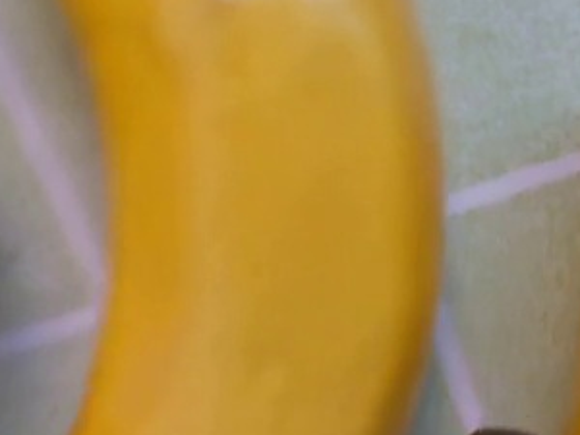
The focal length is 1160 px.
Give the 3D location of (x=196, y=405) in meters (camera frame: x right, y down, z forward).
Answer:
(-0.009, 0.019, 0.119)

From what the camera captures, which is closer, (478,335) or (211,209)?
(211,209)

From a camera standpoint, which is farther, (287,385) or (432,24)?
(432,24)

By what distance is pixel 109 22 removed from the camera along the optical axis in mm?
118

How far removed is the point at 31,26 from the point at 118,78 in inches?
1.38

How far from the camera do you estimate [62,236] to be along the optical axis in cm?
15.5

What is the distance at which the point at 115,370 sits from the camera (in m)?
0.126

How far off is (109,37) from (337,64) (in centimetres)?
2.3

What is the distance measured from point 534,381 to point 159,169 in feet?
0.196

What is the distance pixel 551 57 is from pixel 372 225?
4.0 cm

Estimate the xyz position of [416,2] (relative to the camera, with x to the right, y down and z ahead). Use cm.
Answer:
(1.5, -2.6, 14.2)

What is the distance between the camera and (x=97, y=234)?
0.506 feet

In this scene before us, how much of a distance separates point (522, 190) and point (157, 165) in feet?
0.162

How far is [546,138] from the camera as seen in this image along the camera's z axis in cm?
14.3

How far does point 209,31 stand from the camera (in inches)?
4.42

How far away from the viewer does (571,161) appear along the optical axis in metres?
0.143

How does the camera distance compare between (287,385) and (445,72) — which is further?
(445,72)

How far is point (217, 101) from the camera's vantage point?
0.373 feet

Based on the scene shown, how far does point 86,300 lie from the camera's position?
0.156 meters

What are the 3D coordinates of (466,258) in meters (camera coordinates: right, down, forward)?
(0.022, 0.005, 0.147)
